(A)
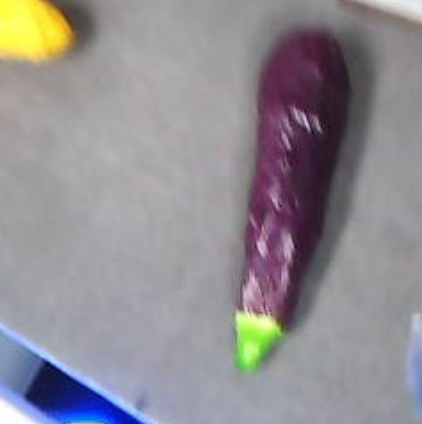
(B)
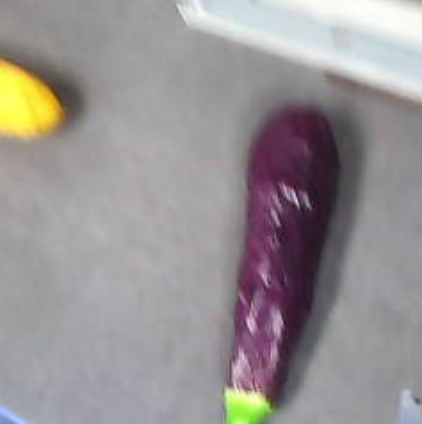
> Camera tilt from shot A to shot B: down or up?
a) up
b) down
a)
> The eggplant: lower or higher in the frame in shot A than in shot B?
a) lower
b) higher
b)
